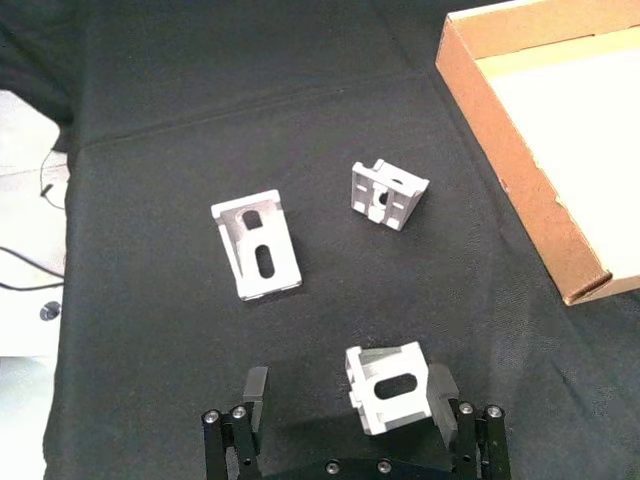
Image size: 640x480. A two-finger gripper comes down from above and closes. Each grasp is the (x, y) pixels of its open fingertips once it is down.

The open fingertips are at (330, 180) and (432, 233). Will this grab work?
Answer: Yes

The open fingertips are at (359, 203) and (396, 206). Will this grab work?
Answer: No

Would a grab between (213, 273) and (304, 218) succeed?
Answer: Yes

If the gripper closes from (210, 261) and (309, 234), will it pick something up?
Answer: Yes

